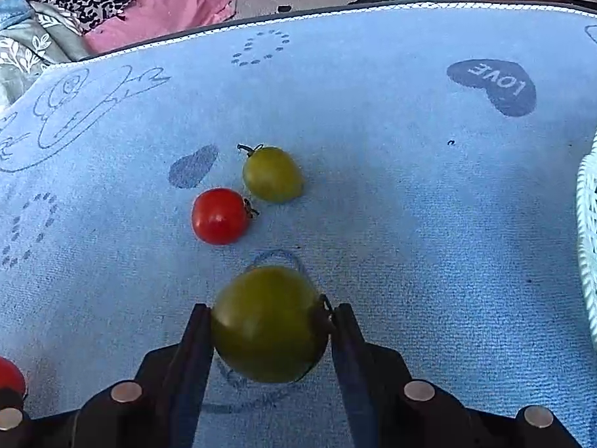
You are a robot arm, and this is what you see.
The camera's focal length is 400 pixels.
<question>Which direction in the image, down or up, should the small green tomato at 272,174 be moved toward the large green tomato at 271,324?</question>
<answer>down</answer>
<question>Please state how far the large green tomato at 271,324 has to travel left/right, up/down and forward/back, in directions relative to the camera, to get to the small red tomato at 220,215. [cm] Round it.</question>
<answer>2 centimetres to the left, 3 centimetres up, 9 centimetres forward</answer>
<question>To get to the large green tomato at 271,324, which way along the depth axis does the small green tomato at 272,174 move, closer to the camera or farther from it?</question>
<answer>closer</answer>
